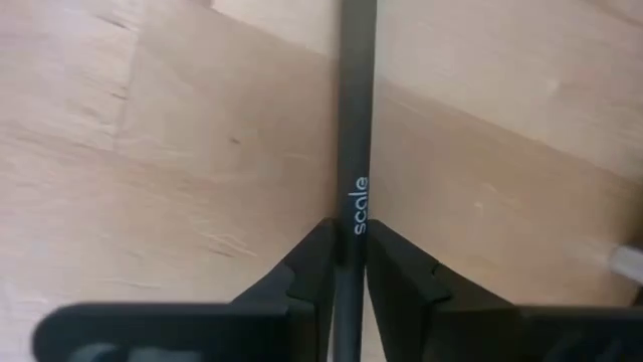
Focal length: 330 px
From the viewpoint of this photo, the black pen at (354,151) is 8.9 cm away.
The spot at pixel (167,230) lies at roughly 9.5 cm from the camera.
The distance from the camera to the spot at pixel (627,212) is 11.1 cm.
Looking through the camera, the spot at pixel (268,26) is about 8.6 cm away.
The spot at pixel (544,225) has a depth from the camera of 10.9 cm.
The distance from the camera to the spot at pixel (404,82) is 9.3 cm.
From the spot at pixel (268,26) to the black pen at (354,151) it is 4.0 cm.
